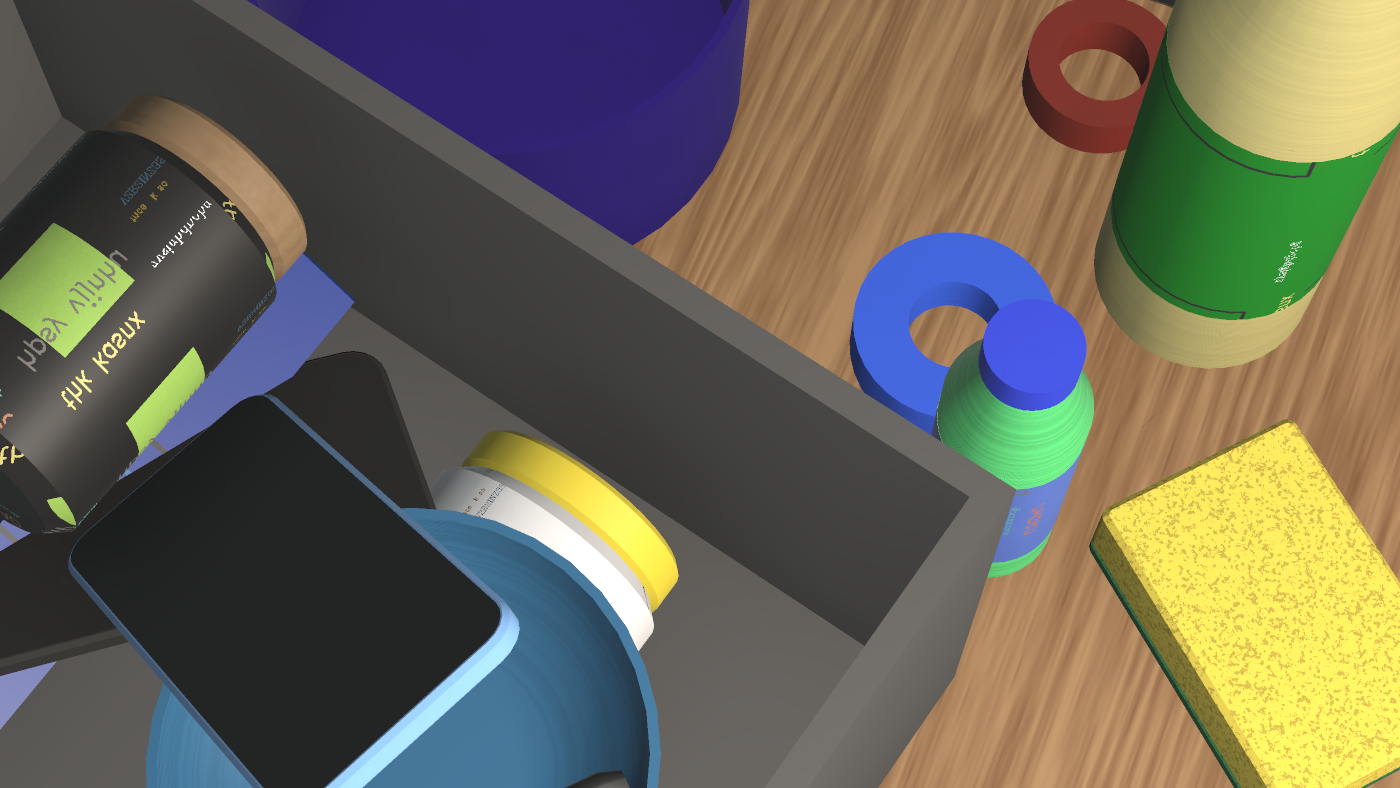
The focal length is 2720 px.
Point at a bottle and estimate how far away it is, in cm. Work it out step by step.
Location: (1021, 417)
Edges: (937, 409), (1077, 462)
Span in the image = √((1077 − 937)² + (462 − 409)²) = 150 px
Real span ≈ 4.5 cm
Distance = focal length × real span ÷ span in the image = 2720 × 4.5 ÷ 150 = 81.6 cm
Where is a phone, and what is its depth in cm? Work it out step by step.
Location: (291, 602)
Edges: (178, 699), (400, 508)
Span in the image = √((400 − 178)² + (699 − 508)²) = 293 px
Real span ≈ 7.7 cm
Distance = focal length × real span ÷ span in the image = 2720 × 7.7 ÷ 293 = 71.5 cm
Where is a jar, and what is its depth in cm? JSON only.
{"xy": [126, 297], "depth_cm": 74.9}
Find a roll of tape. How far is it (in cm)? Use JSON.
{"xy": [1077, 34], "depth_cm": 96.8}
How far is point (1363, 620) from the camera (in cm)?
86.3
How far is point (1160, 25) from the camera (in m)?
0.964
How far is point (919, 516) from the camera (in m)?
0.765
